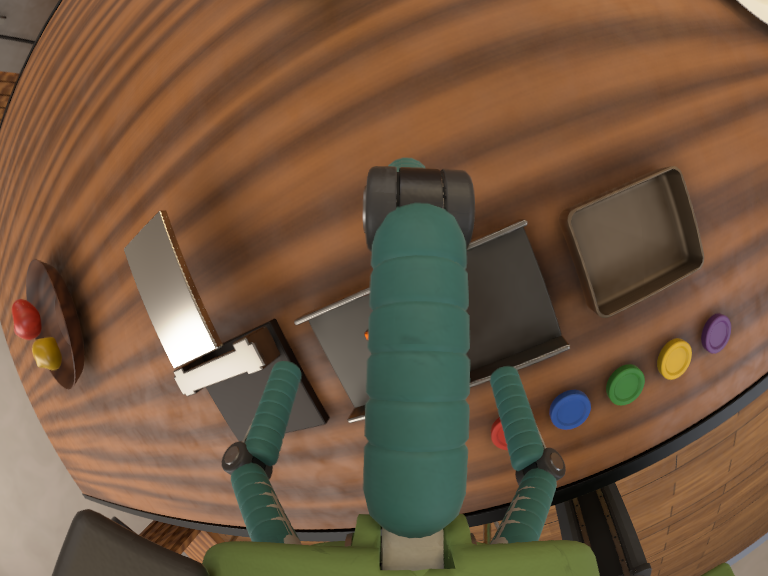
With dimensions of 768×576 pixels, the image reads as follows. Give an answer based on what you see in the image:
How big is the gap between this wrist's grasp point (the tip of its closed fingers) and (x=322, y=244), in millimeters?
176

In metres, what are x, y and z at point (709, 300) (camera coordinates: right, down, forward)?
(0.317, 0.012, 0.211)

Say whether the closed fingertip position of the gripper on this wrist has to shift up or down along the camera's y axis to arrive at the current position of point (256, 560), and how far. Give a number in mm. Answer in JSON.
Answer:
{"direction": "down", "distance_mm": 21}

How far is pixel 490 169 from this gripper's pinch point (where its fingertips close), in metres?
0.175

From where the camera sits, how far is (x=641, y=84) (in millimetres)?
190

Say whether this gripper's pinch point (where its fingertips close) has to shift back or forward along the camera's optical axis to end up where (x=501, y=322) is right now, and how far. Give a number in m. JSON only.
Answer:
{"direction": "forward", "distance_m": 0.123}

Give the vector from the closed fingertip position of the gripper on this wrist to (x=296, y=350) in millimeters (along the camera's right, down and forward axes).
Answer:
(-93, 48, 187)

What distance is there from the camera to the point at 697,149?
187 millimetres

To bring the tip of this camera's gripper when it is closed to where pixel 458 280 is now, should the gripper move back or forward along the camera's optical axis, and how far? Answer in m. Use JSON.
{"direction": "back", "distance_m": 0.088}

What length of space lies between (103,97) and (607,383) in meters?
0.749

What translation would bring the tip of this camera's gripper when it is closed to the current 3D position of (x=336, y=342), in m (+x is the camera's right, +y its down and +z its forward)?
(-0.048, 0.034, 0.160)

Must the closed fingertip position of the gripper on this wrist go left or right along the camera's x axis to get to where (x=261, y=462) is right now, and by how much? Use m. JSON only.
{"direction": "left", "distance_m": 0.052}

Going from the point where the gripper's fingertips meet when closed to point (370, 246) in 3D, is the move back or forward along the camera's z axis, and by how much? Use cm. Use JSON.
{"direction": "back", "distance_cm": 8.0}

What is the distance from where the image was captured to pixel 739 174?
0.576ft

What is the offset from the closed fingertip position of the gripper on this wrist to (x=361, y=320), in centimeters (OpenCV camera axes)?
(-2.5, 1.3, 15.0)

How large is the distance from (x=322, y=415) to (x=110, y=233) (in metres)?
0.393

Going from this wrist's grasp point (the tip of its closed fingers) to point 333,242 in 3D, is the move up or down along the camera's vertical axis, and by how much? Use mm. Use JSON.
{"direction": "up", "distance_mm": 54}

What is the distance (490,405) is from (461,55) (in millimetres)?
311

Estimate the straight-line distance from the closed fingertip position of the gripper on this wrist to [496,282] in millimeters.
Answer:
144

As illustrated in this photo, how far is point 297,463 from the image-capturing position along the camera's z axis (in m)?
0.356
